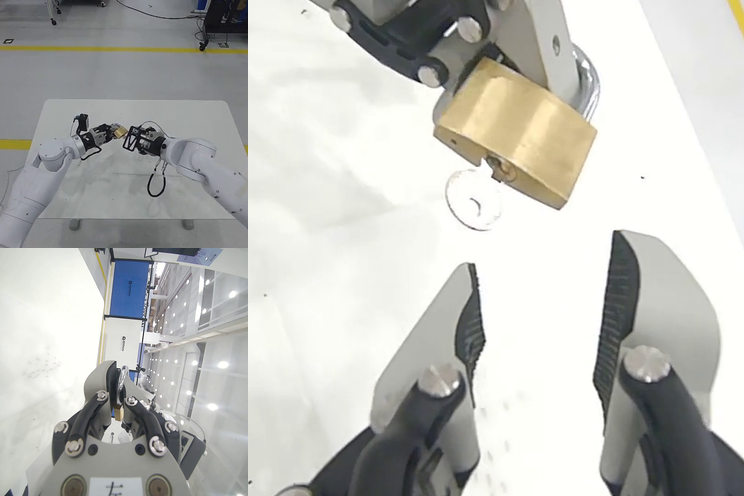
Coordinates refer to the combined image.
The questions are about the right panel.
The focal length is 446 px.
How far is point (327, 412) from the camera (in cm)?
27.1
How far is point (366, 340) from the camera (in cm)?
28.8
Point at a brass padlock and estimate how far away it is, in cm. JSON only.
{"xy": [516, 132], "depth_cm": 13.2}
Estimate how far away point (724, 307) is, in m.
0.44
